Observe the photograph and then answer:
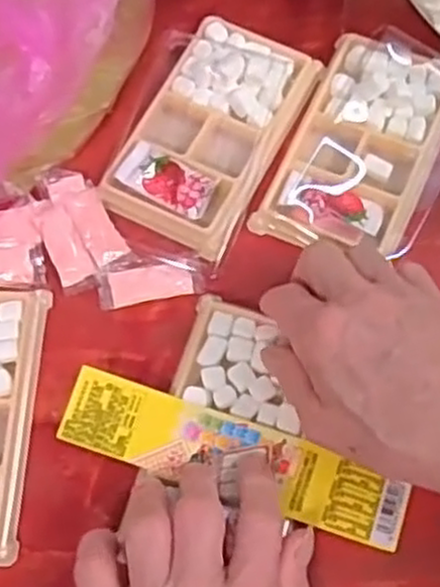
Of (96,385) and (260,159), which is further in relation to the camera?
(260,159)

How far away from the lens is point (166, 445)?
1.206 feet

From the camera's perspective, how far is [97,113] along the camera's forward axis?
1.429ft

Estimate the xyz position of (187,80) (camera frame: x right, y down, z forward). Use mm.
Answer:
(-18, -122, 446)

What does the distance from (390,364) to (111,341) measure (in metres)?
0.158

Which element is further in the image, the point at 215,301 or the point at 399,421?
the point at 215,301

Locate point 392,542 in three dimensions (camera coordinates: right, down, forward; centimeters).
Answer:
(7.9, 11.5, 34.0)

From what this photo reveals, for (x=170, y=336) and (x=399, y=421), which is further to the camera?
(x=170, y=336)

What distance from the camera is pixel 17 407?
379 millimetres

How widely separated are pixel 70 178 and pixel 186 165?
0.065 m

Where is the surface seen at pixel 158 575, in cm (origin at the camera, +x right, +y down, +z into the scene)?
(-2.5, 11.5, 30.6)

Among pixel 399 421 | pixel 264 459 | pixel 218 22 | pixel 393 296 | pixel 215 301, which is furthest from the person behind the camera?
pixel 218 22

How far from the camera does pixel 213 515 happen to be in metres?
0.314

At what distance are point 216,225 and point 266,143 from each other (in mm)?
58

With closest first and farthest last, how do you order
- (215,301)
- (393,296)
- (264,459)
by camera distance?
(393,296) → (264,459) → (215,301)

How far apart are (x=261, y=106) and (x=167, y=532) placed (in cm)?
24.3

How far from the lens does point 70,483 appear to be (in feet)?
1.226

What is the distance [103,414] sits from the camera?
37.1 cm

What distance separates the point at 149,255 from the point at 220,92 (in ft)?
0.341

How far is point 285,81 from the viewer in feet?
1.443

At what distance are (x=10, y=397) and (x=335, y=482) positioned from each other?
164 millimetres

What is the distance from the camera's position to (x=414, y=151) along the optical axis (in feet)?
1.368

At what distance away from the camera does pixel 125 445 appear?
1.206 feet
